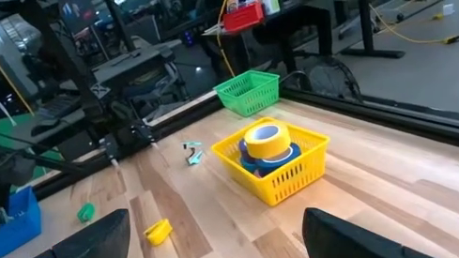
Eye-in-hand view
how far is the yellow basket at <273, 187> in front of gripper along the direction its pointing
25.4 centimetres

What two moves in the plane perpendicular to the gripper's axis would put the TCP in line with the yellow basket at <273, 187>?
right: 9.2 centimetres; down: 10.1 centimetres

